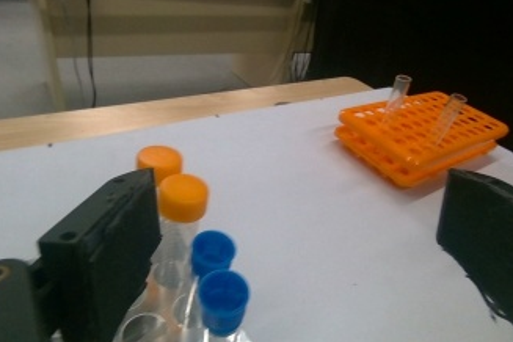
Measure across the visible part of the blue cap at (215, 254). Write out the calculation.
Actual span ~ 1.6 cm
Endpoints: (192, 254), (234, 254)
Span in the image = 234 - 192 = 42 px
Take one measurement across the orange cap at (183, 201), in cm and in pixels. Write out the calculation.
Actual span ~ 2.0 cm
Endpoints: (183, 174), (183, 221)
Span in the image = 221 - 174 = 47 px
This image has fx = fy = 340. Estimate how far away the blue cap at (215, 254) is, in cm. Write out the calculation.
Distance = focal length * actual span / span in the image = 340 * 1.6 / 42 = 13.0 cm
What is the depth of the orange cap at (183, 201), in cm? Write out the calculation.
Distance = focal length * actual span / span in the image = 340 * 2.0 / 47 = 14.5 cm
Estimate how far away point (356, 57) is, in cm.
145.9
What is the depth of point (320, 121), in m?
0.504
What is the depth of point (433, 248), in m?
0.329
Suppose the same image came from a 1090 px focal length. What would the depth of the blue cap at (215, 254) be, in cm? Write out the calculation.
Distance = focal length * actual span / span in the image = 1090 * 1.6 / 42 = 41.5 cm
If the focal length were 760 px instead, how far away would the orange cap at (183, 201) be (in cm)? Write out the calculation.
Distance = focal length * actual span / span in the image = 760 * 2.0 / 47 = 32.3 cm
